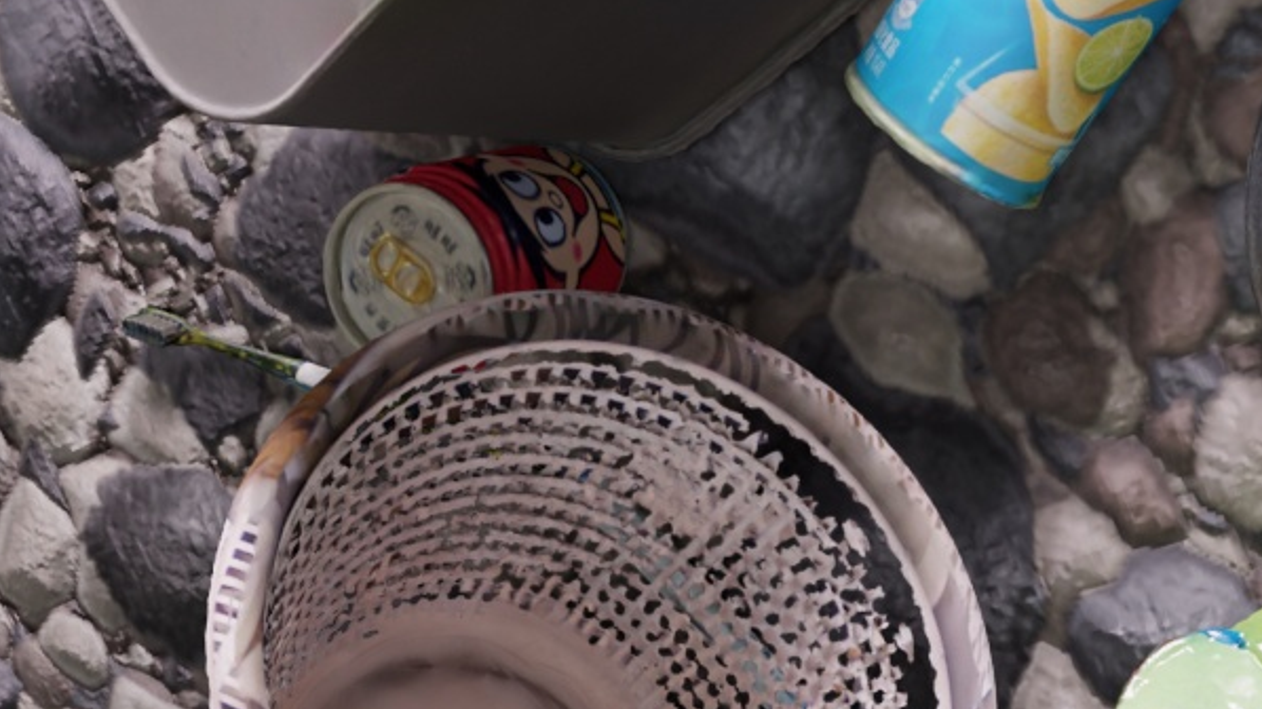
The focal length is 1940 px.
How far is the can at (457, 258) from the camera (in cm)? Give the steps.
Edge pixels: (322, 272), (622, 210)
Real span ~ 10.0 cm
Span in pixels = sqrt((622 - 322)**2 + (272 - 210)**2) = 306 px
Distance from the camera = focal length * real span / span in pixels = 1940 * 10.0 / 306 = 63.4 cm
